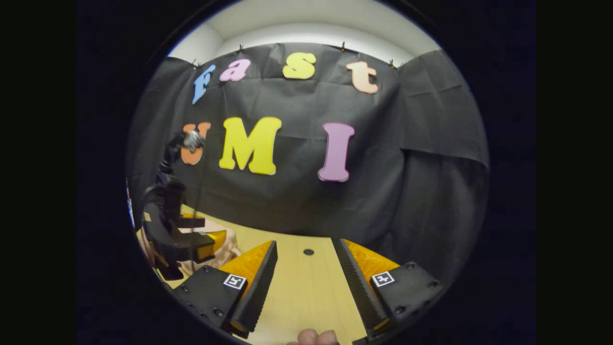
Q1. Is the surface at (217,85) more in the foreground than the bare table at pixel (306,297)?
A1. nope

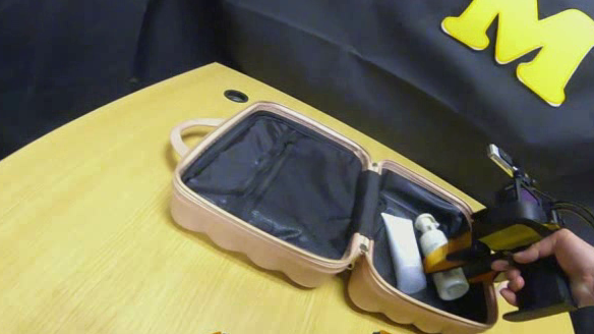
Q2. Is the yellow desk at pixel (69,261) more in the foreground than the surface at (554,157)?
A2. yep

